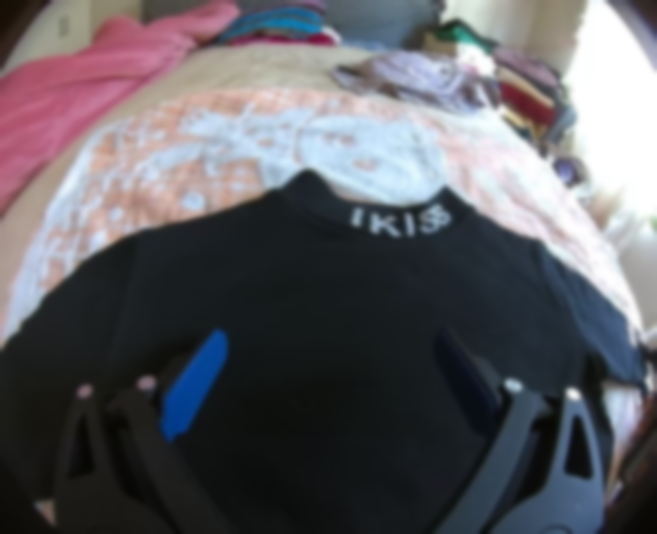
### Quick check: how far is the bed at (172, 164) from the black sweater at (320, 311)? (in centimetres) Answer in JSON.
{"estimate_cm": 21.4}

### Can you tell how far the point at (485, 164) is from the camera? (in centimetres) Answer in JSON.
{"estimate_cm": 31.4}

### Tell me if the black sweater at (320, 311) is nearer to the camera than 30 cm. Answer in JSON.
{"estimate": true}

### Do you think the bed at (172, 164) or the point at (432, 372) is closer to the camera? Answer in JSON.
{"estimate": "point at (432, 372)"}

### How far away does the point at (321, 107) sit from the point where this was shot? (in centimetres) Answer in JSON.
{"estimate_cm": 32.6}

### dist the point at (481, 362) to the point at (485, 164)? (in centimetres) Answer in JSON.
{"estimate_cm": 35.4}

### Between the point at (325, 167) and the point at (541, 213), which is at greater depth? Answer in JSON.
{"estimate": "point at (541, 213)"}

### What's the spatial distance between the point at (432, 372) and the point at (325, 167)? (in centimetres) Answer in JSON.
{"estimate_cm": 19.3}

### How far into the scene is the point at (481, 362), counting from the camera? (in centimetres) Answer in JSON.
{"estimate_cm": 7.7}

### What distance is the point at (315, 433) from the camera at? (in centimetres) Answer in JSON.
{"estimate_cm": 9.6}

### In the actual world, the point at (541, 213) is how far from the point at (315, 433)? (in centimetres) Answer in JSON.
{"estimate_cm": 39.1}

